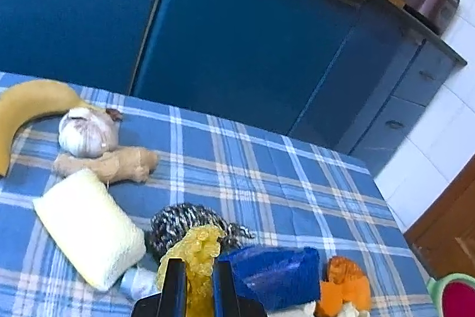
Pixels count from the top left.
The garlic bulb: how wide? In cm, please.
5.4 cm
Give the depth of the garlic bulb relative to the camera. In cm, please.
28.3 cm
